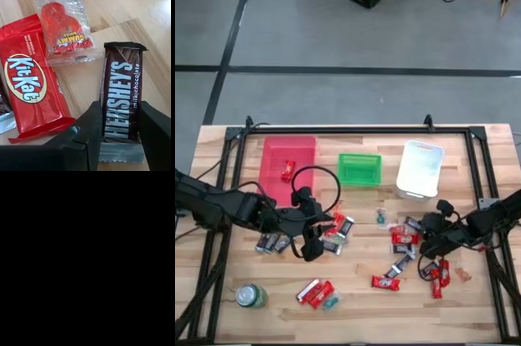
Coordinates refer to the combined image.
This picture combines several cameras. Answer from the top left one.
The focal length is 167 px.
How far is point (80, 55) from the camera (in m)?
0.117
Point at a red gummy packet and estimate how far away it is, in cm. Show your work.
Location: (63, 29)
Edges: (43, 31), (88, 21)
Size in the image = √((88 - 43)² + (31 - 21)²) = 46 px
Actual size ≈ 3.3 cm
Depth = focal length · actual size / size in the image = 167 · 3.3 / 46 = 12.0 cm
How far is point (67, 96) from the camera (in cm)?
11.3
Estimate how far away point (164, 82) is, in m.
0.124
